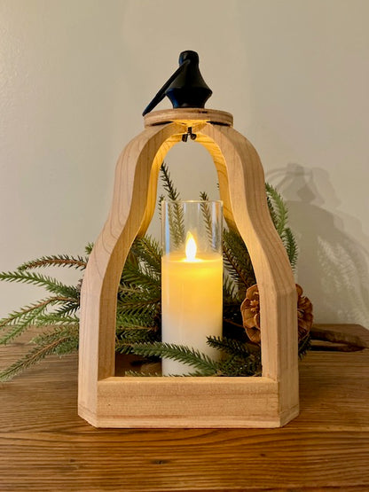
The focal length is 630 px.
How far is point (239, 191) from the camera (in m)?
0.609
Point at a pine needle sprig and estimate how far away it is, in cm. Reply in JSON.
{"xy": [177, 355], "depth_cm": 62.2}
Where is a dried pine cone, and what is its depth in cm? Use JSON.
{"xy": [255, 314], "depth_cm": 66.2}
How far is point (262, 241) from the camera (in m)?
0.601
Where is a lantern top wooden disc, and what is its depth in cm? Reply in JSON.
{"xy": [188, 116], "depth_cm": 60.8}
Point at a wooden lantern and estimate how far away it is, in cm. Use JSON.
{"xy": [267, 268], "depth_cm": 59.3}
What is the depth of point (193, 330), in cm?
64.3
